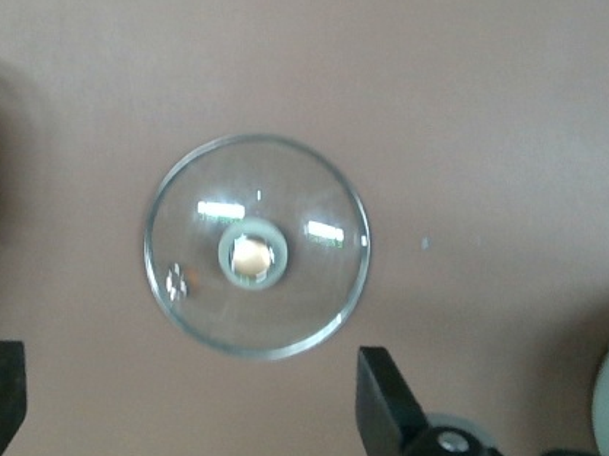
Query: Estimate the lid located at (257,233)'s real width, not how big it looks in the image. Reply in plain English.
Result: That'd be about 24.2 cm.
